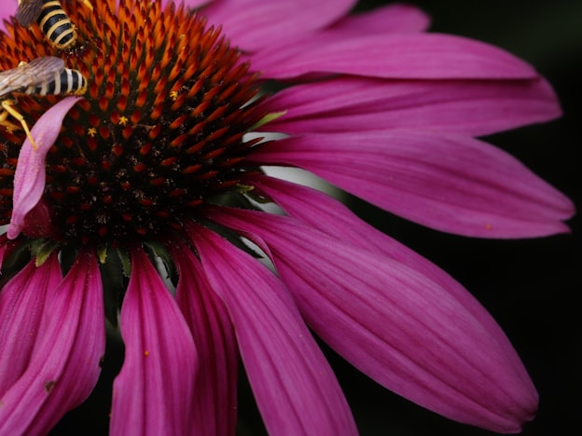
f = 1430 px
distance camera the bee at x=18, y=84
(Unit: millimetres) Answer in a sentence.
I'd say 121 mm.
